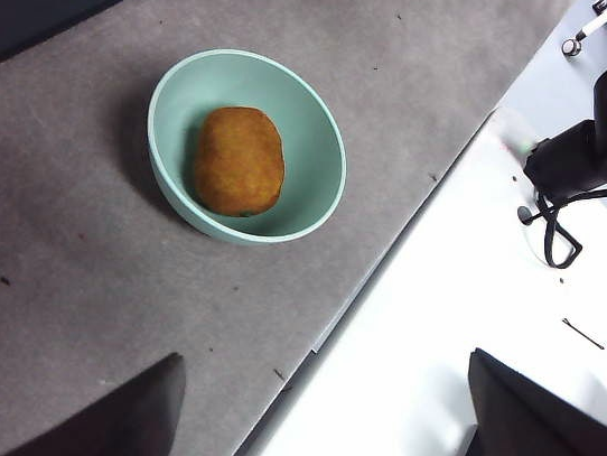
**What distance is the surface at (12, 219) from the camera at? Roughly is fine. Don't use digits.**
Two hundred seventy-eight millimetres

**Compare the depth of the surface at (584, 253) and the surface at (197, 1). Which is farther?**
The surface at (584, 253)

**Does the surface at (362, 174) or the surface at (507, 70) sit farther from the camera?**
The surface at (507, 70)

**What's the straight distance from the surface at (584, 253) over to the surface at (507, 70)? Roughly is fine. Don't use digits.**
Two hundred seven millimetres

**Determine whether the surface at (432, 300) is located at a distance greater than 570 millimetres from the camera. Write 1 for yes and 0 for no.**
0

